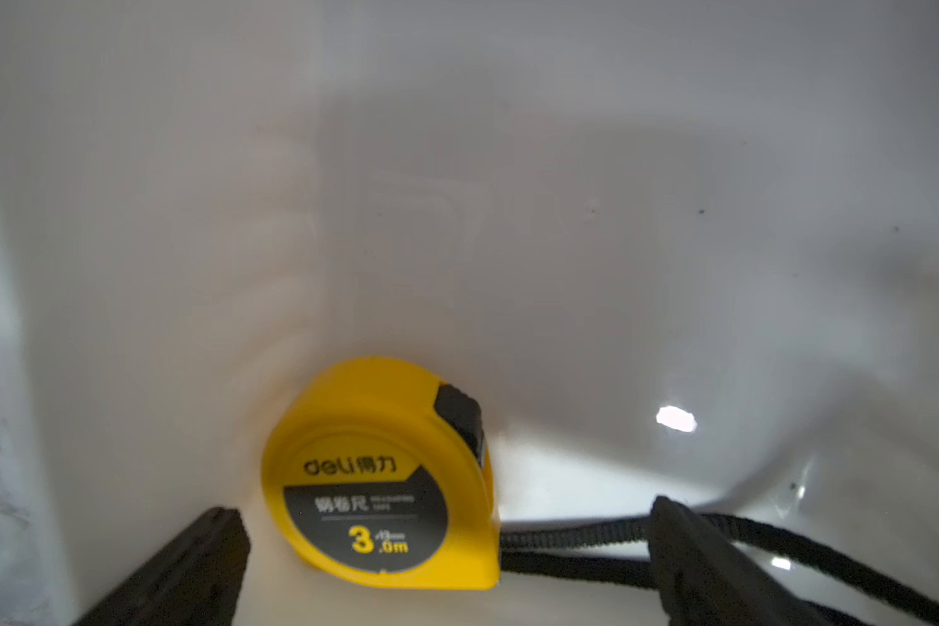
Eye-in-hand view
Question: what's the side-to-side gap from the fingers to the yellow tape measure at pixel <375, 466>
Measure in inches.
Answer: left 0.6 in

